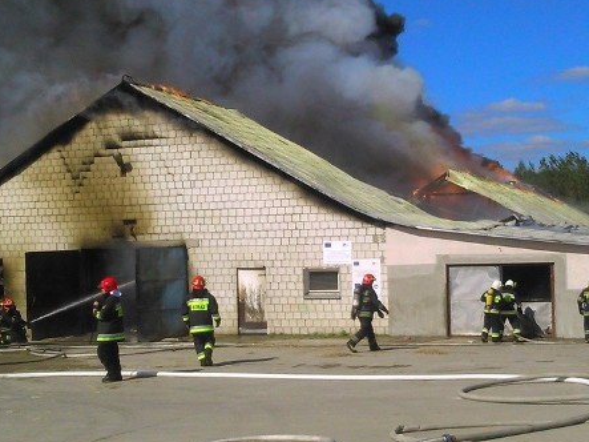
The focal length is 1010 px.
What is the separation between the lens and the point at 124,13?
111 feet

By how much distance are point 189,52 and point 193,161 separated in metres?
10.9

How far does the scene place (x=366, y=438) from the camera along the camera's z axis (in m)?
9.20

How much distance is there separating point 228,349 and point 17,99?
41.9 feet

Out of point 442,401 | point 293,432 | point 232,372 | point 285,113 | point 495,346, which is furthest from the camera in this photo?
point 285,113

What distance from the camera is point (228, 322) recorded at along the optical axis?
22.5m

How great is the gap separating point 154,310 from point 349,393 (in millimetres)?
10788

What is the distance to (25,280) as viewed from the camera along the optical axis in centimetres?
2347

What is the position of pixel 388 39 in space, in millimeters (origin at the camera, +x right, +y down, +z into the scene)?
(3678, -7074, 39346)

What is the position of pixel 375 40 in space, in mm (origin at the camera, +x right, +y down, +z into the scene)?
(3067, -6816, 38184)

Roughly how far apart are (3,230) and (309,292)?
778 cm

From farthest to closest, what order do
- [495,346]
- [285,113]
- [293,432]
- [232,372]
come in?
[285,113]
[495,346]
[232,372]
[293,432]

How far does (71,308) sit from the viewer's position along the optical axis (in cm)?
2349

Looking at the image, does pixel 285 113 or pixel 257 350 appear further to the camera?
pixel 285 113

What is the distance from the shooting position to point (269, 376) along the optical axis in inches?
583

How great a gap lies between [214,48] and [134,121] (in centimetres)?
1063

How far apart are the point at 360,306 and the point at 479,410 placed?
7.36m

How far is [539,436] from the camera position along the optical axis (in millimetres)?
9037

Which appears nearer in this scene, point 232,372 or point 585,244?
point 232,372

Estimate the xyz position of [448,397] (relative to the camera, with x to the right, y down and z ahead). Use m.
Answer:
(1.81, 2.06, 11.87)

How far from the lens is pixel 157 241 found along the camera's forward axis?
2299cm

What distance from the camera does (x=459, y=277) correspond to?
2098 cm

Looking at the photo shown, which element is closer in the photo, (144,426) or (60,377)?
(144,426)
